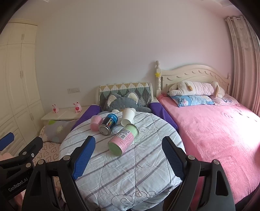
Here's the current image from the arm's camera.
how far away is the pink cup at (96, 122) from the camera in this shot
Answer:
~47.8 centimeters
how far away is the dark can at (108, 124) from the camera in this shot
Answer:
~44.9 centimeters
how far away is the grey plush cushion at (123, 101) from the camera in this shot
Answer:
~112.7 centimeters
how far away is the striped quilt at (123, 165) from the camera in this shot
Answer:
~29.6 centimeters
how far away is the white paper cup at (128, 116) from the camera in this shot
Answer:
~50.8 centimeters
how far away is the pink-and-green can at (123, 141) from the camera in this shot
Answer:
~33.9 centimeters
